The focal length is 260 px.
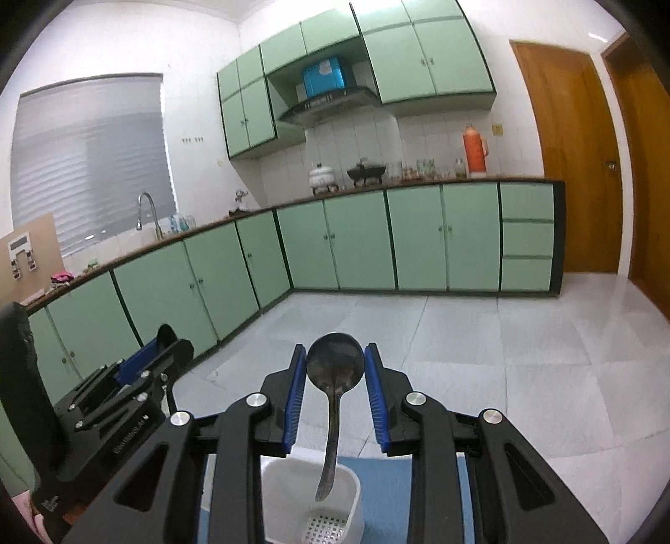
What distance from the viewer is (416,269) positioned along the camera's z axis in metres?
1.650

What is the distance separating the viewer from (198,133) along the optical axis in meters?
1.769

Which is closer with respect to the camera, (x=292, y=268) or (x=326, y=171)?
(x=326, y=171)

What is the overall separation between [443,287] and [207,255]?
1530mm

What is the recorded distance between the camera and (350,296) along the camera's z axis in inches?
76.45

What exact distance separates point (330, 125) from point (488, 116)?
1376 millimetres

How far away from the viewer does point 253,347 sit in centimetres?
148.6

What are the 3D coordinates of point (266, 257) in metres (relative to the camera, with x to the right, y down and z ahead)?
(-0.528, -0.211, 1.931)

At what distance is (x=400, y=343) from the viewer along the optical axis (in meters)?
1.269

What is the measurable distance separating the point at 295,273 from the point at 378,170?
3.495 feet

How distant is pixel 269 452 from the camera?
0.063m

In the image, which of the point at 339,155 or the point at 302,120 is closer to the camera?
the point at 302,120

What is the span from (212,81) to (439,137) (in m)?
2.230

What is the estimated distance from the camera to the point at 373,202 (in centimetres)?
160.2

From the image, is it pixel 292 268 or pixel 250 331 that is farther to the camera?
pixel 292 268

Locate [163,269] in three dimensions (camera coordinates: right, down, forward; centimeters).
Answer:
(-93.9, -8.6, 118.2)

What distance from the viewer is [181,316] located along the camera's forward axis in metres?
1.277

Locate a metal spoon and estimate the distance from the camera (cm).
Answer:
(335, 364), 11.3 cm
